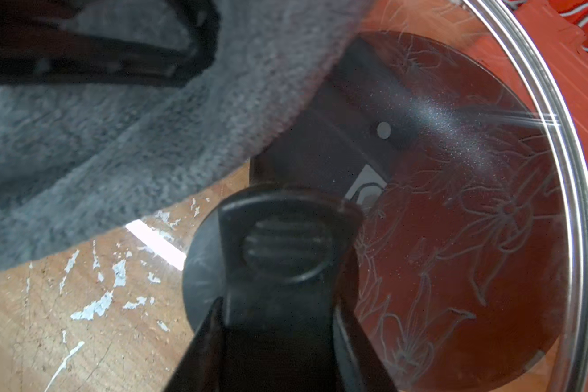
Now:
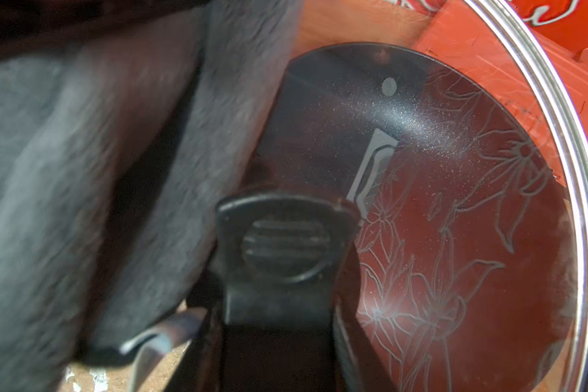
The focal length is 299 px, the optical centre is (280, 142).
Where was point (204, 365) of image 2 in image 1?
on the gripper
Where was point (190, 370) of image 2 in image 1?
on the gripper
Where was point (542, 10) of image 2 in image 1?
out of view
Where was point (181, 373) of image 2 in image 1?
on the gripper
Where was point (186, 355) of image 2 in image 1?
on the gripper
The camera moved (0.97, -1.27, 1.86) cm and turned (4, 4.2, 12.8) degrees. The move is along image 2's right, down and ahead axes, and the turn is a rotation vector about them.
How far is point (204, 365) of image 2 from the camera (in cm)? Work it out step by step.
Same point in image 1: it moves with the camera, so can't triangulate
Depth ~ 6.8 cm
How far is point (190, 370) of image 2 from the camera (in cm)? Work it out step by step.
Same point in image 1: it moves with the camera, so can't triangulate
Depth ~ 6.6 cm
